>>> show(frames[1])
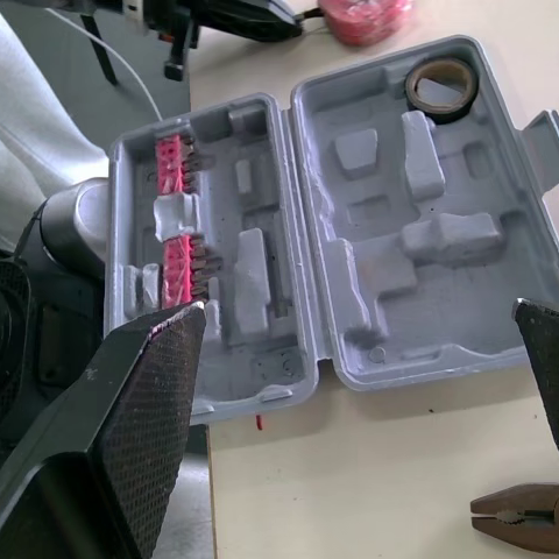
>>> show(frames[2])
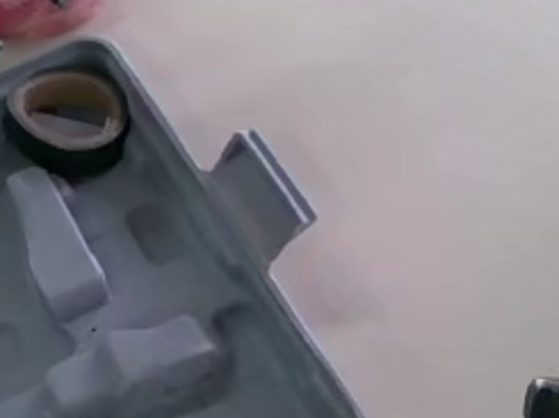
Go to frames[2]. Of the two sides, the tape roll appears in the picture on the left.
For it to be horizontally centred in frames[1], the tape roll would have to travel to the left.
